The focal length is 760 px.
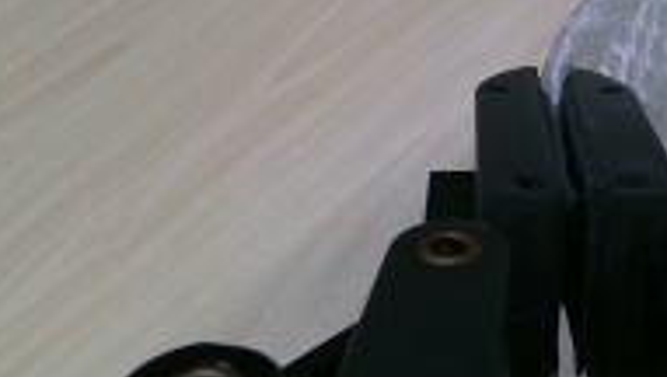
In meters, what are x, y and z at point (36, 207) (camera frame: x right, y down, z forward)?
(-0.099, 0.006, 0.289)

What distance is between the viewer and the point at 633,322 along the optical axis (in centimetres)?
7.9

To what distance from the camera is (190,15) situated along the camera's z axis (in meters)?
0.298

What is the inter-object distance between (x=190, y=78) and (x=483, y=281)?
0.233 meters

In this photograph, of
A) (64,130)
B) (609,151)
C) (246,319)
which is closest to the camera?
(609,151)

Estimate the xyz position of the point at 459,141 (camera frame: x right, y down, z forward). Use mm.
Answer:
(42, -16, 249)

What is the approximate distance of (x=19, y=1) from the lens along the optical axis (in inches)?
12.73

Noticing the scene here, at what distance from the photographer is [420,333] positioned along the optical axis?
0.064 meters

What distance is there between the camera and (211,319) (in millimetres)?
256

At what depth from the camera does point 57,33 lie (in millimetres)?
313

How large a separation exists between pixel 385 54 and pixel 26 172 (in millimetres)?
134

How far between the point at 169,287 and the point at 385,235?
72 millimetres

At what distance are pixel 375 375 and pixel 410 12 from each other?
0.225m

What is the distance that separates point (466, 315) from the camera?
65mm

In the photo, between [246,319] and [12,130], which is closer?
[246,319]

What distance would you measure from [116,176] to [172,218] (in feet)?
0.092

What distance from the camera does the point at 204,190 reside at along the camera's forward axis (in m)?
0.272

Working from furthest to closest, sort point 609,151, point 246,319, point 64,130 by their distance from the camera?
point 64,130, point 246,319, point 609,151

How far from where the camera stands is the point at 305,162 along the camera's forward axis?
264 millimetres

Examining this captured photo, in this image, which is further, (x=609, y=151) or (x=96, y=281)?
(x=96, y=281)

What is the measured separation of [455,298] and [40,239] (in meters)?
0.242

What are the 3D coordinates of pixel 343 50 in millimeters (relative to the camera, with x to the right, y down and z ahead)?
(5, -49, 273)
